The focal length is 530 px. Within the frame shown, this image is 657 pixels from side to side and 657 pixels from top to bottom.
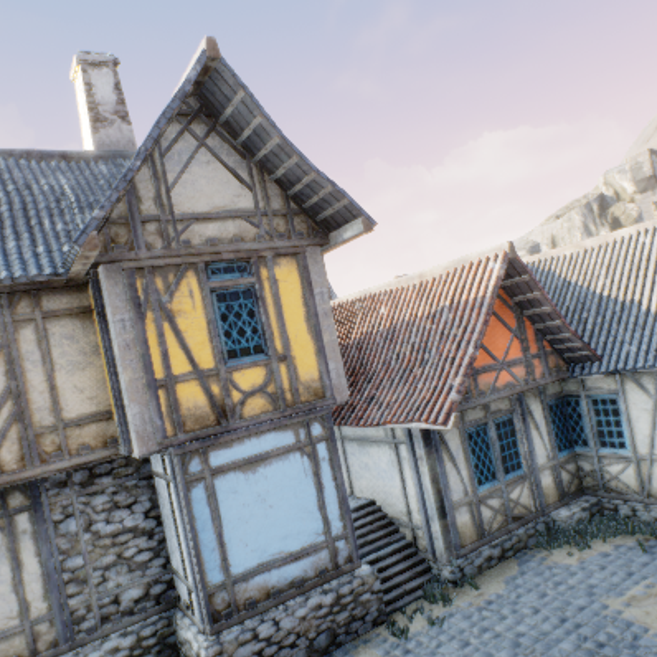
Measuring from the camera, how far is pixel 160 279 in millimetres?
8395

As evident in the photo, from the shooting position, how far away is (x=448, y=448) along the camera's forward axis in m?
10.9

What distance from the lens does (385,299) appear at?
534 inches

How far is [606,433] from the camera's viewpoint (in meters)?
12.4

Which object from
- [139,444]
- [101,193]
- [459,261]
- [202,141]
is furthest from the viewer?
[459,261]

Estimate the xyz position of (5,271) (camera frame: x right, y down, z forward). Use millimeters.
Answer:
(-4806, -839, 7518)

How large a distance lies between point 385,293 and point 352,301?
146 centimetres

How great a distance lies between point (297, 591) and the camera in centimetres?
879

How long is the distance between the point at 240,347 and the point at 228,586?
3886 millimetres

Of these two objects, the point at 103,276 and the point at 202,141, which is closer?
the point at 103,276

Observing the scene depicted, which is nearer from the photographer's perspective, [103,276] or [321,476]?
[103,276]

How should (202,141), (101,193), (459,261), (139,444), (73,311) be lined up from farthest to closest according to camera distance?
(459,261), (101,193), (202,141), (73,311), (139,444)

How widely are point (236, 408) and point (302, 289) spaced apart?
2557 millimetres

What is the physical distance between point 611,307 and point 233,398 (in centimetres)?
900

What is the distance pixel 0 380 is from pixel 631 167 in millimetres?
46811

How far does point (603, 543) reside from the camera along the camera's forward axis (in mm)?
11147

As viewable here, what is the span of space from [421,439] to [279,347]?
11.4 ft

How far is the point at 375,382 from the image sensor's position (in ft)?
39.3

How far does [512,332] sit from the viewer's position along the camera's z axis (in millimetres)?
11595

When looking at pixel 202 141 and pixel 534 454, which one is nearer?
pixel 202 141

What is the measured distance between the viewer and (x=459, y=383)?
31.8 feet

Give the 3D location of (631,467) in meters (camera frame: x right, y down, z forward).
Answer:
(6.58, 3.09, 12.04)

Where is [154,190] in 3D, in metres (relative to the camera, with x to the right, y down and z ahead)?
(-2.86, -2.23, 8.51)
